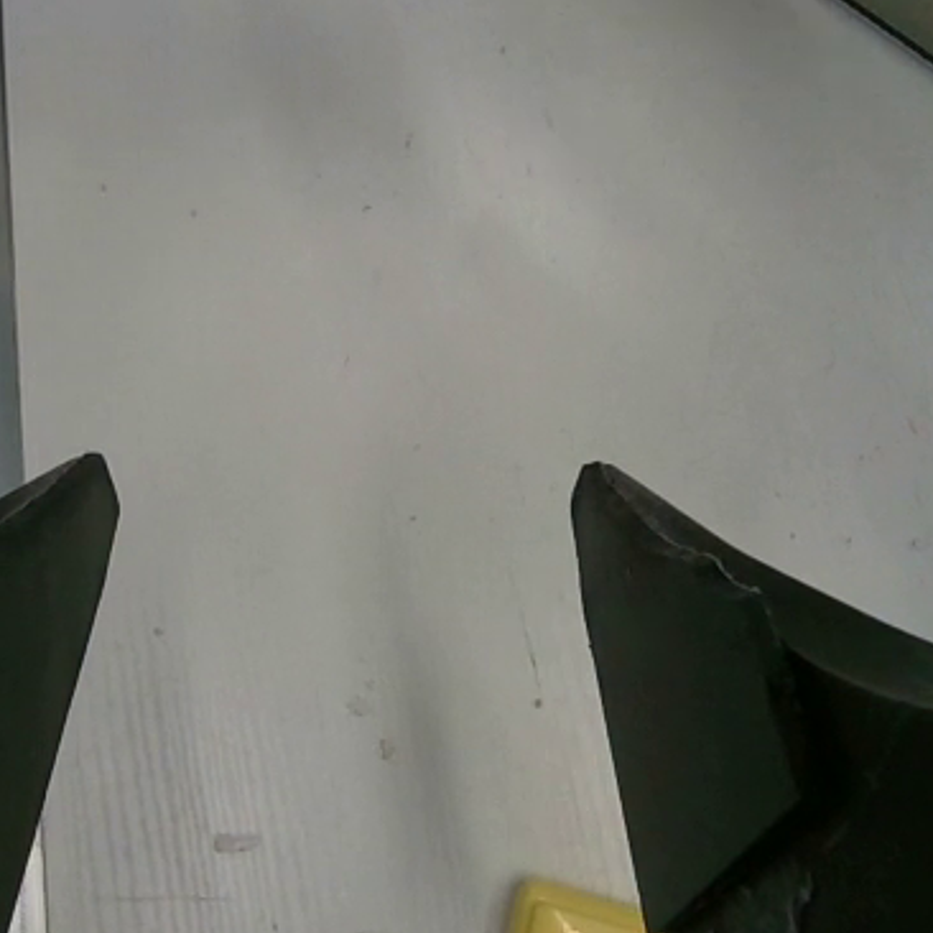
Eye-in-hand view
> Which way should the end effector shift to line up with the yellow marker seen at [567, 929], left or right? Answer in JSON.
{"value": "right"}
